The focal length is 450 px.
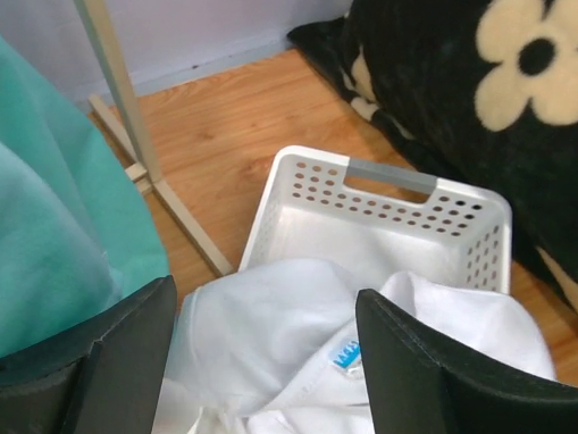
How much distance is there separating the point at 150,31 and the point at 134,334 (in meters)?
0.496

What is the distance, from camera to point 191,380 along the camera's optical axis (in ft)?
0.912

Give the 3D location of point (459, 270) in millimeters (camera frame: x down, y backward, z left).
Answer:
(54, -445, -168)

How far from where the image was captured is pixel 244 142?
511 millimetres

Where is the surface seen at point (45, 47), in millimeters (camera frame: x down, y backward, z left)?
(-183, -472, 263)

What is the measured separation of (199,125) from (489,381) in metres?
0.486

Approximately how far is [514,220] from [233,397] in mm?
287

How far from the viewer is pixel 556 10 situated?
1.003 ft

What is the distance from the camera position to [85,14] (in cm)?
28.9

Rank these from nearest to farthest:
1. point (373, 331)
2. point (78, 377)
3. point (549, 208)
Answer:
point (78, 377) → point (373, 331) → point (549, 208)

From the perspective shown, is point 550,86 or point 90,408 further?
point 550,86

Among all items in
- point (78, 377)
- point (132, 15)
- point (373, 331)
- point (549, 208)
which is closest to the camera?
point (78, 377)

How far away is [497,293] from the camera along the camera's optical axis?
0.313 meters

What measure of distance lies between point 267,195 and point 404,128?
0.207 metres

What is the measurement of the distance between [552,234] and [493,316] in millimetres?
101

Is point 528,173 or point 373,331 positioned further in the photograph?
point 528,173

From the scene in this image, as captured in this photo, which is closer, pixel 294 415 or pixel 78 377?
pixel 78 377

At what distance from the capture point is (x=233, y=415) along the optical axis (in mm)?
279

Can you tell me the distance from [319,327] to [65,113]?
0.748ft

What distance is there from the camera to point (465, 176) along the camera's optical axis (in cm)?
44.0

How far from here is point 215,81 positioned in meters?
0.556

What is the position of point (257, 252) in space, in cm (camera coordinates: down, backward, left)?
(3.1, -38.3, 2.8)

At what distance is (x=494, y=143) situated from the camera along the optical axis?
0.362 m
